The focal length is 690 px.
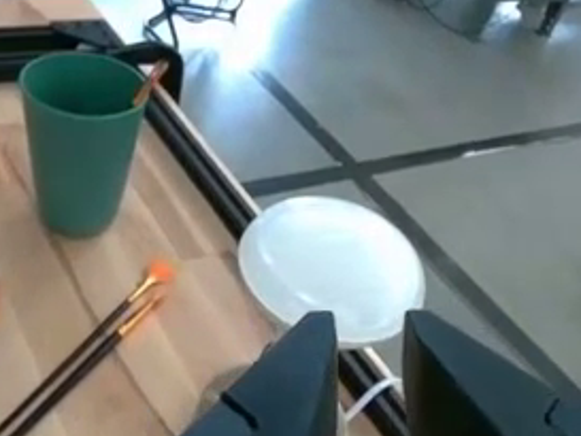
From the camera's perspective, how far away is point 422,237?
2075mm

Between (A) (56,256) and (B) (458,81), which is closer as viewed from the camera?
(A) (56,256)

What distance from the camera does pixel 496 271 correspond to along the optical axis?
2.03 metres

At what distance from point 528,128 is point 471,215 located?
0.76 meters

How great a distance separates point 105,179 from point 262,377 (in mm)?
452

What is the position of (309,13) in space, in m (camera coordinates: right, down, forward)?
(0.091, -0.933, 3.181)

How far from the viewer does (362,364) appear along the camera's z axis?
0.49 metres

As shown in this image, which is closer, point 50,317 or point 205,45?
point 50,317

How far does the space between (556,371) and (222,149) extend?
1.18 metres

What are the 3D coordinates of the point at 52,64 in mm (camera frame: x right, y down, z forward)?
(-170, -110, 504)

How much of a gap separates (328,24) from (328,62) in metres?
0.36

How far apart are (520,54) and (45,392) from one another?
3.32 m

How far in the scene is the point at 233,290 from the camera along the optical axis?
540 mm

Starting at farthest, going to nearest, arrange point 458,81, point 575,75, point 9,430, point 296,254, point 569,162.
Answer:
point 575,75 > point 458,81 > point 569,162 > point 9,430 > point 296,254

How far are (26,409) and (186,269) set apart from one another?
16.5cm

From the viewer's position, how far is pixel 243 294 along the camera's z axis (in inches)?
21.28

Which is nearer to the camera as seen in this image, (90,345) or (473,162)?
(90,345)

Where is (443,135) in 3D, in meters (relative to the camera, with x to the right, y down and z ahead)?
(0.576, -0.311, 2.582)

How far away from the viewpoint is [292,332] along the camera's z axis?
9.5 cm

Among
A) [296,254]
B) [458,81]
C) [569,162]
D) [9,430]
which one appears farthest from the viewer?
[458,81]

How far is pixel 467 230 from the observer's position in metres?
2.15

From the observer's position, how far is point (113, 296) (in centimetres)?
50.9

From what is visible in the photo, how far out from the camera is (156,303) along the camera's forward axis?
512 millimetres
